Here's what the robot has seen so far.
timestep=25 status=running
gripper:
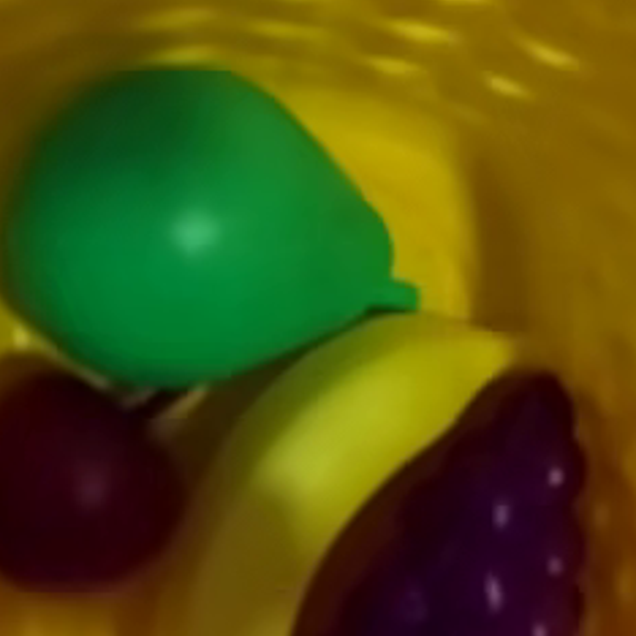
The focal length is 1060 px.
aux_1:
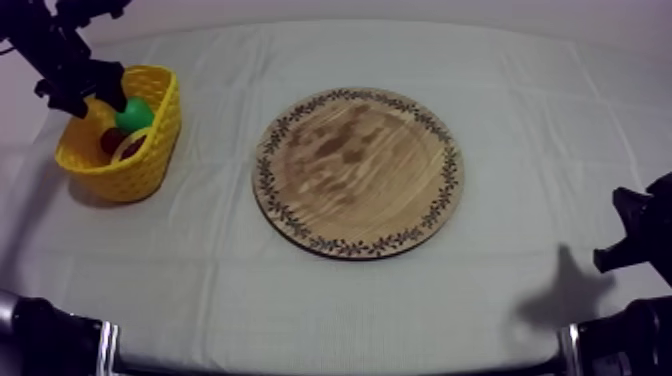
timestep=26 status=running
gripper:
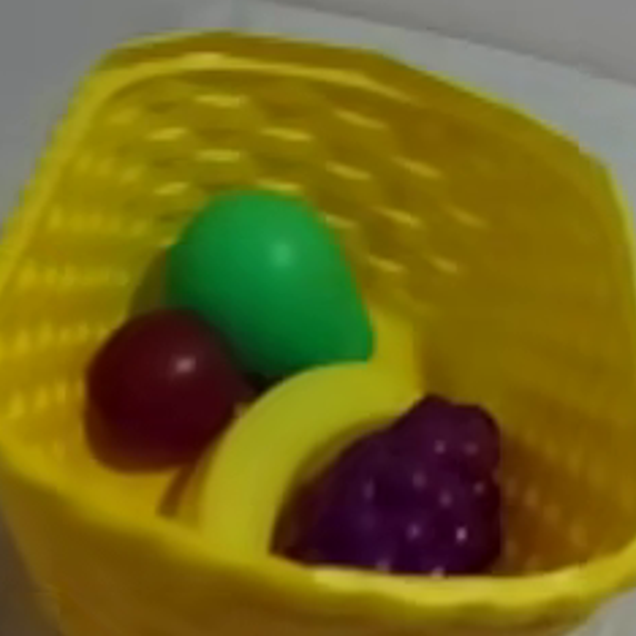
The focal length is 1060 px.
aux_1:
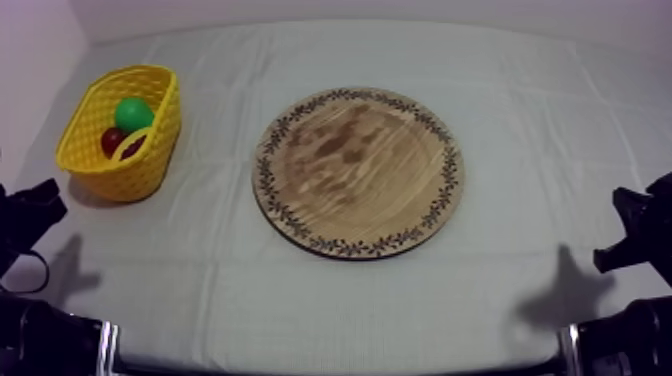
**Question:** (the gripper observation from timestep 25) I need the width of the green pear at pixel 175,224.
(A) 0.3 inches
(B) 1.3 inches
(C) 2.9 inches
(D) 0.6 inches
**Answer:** C

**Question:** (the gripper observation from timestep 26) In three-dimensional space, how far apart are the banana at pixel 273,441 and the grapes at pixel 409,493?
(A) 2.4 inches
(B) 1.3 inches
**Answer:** A

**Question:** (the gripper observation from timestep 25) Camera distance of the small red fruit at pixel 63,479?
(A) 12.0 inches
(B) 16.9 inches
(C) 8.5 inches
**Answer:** C

